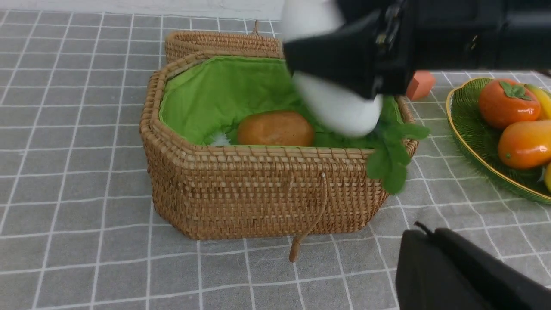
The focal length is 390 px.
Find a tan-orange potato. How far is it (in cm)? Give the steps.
Location: (275, 128)
Edges: (239, 126), (312, 129)
Apparent size = √((312 - 239)² + (129 - 126)²) = 73 px
Physical size ≈ 8.6 cm
Depth = focal length · physical size / apparent size = 390 · 8.6 / 73 = 45.9 cm
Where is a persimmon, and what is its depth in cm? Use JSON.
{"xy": [508, 102], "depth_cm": 56.6}
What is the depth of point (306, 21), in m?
0.279
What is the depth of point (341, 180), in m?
0.360
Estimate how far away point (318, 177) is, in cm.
35.0
